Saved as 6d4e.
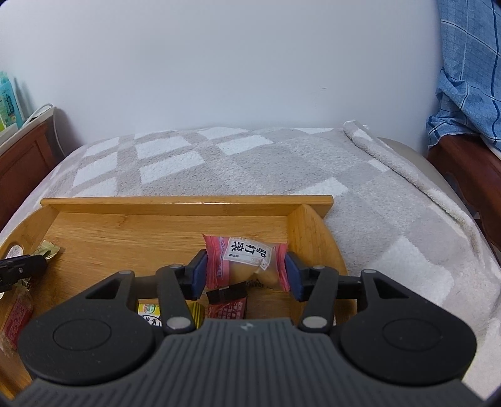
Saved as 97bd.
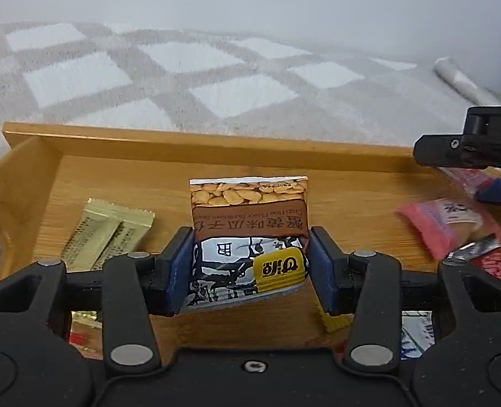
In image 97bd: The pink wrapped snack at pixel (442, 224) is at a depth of 9.3 in.
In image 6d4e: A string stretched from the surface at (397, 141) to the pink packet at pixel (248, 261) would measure 18.1 in.
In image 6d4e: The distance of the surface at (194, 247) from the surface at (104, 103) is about 19.5 in.
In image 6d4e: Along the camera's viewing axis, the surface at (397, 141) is 16.7 in out.
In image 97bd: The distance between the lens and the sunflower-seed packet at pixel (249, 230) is 5.5 in.
